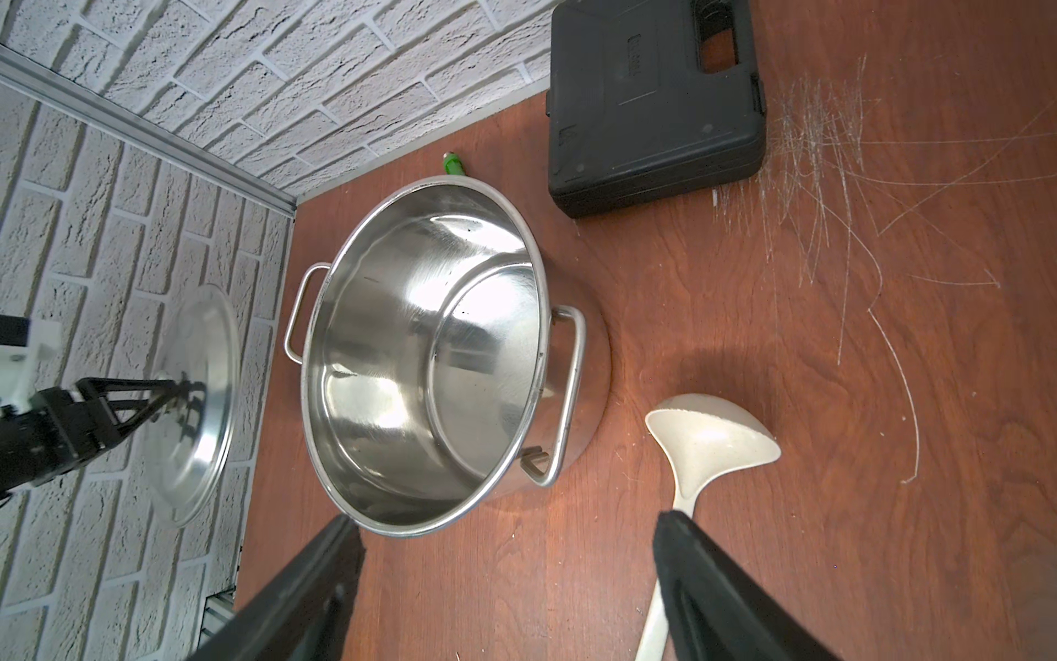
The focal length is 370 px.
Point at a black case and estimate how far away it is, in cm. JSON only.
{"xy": [658, 129], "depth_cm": 32.7}
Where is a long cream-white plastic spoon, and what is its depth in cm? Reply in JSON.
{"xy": [713, 442], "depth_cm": 28.3}
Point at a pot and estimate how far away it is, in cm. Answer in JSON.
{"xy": [457, 359], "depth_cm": 46.4}
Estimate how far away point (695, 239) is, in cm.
35.1
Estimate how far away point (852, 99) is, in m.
0.309
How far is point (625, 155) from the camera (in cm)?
33.9
